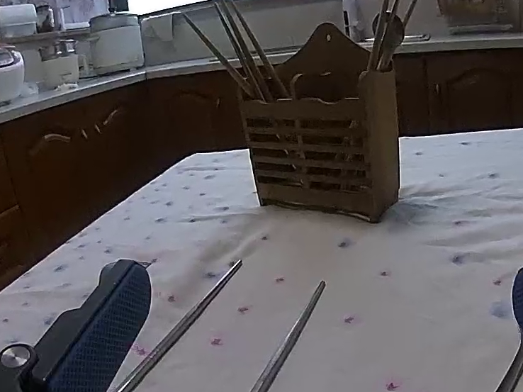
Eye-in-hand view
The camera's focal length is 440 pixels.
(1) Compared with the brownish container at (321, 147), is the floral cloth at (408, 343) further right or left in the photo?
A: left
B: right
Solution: B
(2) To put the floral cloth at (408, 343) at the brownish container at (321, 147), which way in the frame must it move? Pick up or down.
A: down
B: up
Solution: B
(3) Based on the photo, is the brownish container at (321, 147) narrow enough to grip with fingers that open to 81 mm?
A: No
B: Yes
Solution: A
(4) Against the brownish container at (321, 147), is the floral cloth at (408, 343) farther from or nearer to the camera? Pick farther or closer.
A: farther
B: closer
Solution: B
